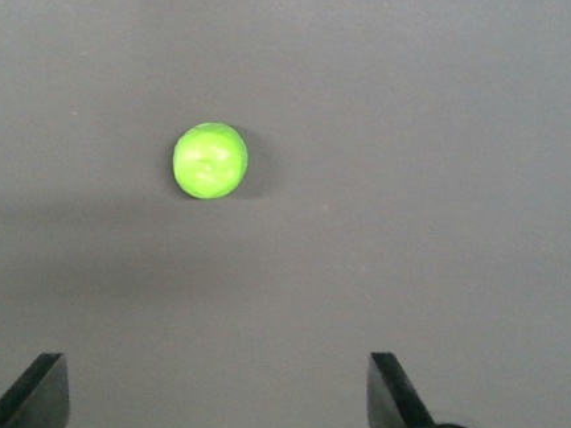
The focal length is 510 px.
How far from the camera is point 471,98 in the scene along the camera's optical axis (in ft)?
1.822

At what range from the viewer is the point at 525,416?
680 millimetres

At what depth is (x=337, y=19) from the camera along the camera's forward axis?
520mm

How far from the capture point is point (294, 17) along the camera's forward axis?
516 mm

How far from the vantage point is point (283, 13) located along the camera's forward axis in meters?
0.515

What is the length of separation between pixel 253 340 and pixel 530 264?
335mm

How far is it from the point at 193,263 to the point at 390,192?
0.776ft

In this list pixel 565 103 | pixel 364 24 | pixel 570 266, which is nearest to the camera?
pixel 364 24

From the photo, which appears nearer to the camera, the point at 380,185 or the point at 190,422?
the point at 380,185

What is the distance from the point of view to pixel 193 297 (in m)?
0.600

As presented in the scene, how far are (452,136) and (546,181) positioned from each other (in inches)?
4.74

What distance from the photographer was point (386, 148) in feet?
1.852

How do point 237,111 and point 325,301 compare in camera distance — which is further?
point 325,301

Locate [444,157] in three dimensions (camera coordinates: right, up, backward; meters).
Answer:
(0.173, 0.062, -0.572)

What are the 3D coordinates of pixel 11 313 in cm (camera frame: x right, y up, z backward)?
(-32.8, -12.0, -58.9)

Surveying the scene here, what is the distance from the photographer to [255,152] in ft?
1.820

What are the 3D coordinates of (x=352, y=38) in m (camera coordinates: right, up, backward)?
(0.068, 0.181, -0.527)

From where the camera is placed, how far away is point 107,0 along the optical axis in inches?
19.53

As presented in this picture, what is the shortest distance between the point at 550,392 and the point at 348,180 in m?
0.380

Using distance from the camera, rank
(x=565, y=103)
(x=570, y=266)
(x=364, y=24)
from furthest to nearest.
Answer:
(x=570, y=266)
(x=565, y=103)
(x=364, y=24)

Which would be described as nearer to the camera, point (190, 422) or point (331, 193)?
point (331, 193)

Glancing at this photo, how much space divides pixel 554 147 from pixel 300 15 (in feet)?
1.023

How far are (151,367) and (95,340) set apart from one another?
7.6 cm
